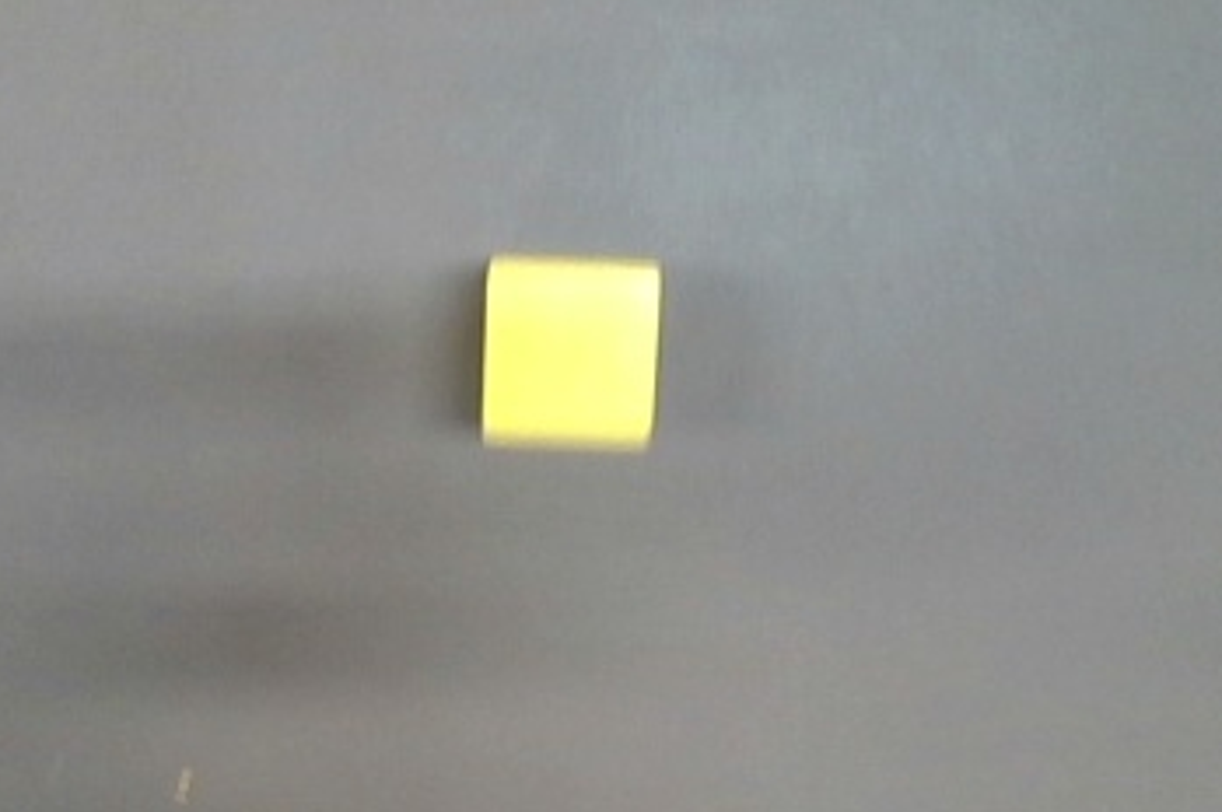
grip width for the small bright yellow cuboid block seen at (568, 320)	0.05 metres.
